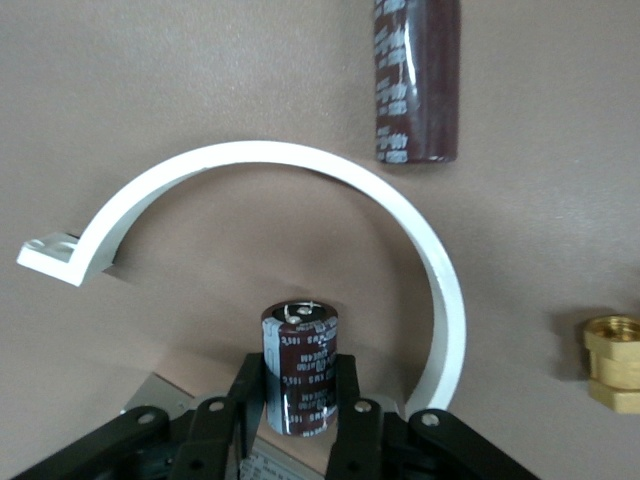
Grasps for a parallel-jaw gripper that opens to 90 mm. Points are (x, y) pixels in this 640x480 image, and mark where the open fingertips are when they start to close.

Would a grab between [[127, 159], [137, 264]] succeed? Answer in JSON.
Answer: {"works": false, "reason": "slips"}

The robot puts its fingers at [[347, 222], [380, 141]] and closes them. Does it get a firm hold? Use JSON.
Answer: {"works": true}

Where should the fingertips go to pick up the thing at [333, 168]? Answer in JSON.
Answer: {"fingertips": [[304, 199], [340, 124]]}

